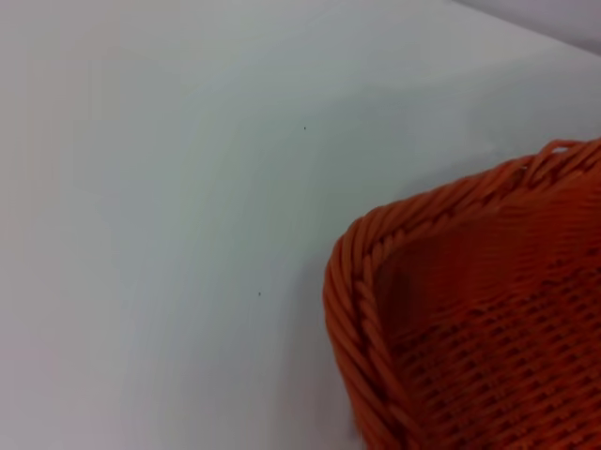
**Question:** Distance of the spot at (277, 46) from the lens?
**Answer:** 310 millimeters

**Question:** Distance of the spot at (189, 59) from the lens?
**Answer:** 292 millimeters

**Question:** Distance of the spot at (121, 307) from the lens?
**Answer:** 235 millimeters

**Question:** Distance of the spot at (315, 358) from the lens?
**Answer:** 246 millimeters

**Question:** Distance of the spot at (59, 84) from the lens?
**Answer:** 269 millimeters

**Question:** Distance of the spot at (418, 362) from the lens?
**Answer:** 250 millimeters

